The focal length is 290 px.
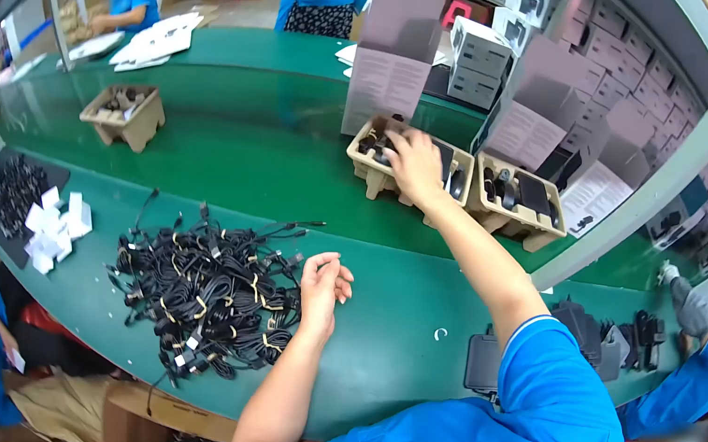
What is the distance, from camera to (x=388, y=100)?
570 mm

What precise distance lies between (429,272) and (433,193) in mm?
148

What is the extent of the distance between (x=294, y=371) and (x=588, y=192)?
0.71 m

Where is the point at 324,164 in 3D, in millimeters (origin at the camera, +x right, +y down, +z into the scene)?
(-62, -118, 589)

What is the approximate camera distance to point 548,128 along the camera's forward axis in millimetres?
490

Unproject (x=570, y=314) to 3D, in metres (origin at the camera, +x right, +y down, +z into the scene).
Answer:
(0.453, 0.205, 0.454)

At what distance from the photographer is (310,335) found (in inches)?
13.55

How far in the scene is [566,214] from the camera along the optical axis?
2.015ft

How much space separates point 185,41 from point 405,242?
1086 mm

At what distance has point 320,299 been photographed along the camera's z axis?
363 mm

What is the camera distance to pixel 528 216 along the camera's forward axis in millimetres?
483

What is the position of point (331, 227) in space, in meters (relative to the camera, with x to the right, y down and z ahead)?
(-0.040, 0.011, 0.509)

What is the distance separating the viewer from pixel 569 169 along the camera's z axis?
0.57 m

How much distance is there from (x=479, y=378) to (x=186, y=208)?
0.61 m

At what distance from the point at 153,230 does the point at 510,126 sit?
742mm

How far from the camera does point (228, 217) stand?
47.5 cm

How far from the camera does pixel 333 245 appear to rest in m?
0.49

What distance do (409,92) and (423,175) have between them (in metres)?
0.22
